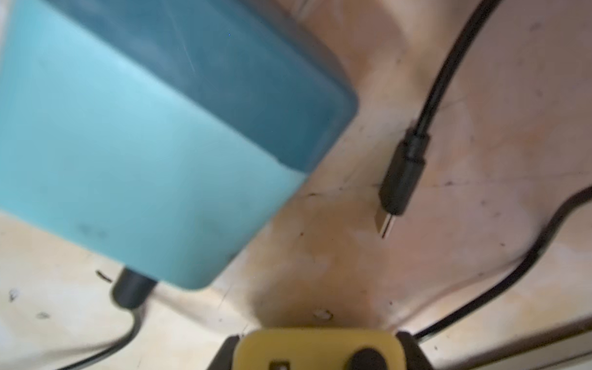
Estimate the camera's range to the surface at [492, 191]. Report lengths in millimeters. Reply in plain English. The distance between the lens and the surface at [492, 191] is 83 mm.
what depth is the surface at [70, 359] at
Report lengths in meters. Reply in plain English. The surface at [70, 359] appears at a camera distance of 0.115 m.
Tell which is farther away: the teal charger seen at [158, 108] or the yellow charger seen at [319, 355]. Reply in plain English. Between the teal charger seen at [158, 108] and the yellow charger seen at [319, 355], the one lying at greater depth is the yellow charger.
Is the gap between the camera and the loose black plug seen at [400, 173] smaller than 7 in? Yep.
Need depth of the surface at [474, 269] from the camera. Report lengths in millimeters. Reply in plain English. From where the picture was taken, the surface at [474, 269] is about 98 mm away.
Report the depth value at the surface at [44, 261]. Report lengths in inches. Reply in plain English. The z-distance from the camera to the surface at [44, 261] is 3.6 in.
